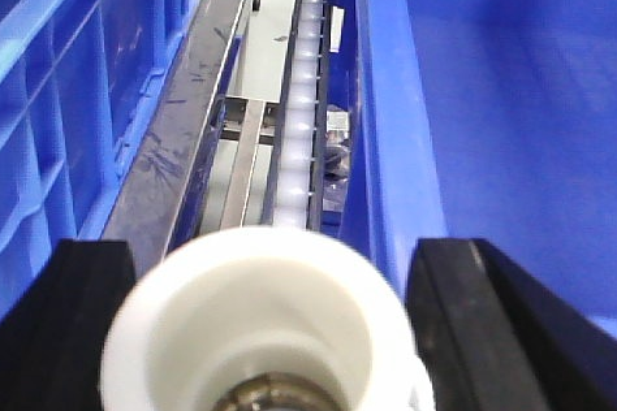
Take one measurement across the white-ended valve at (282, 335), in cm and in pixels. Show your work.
Real span ≈ 4.0 cm
Edges: (108, 335), (411, 335)
Span in the image = 411 − 108 = 303 px
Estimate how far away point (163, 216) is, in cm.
37.4
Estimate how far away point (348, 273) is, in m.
0.10
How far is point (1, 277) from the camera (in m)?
0.27
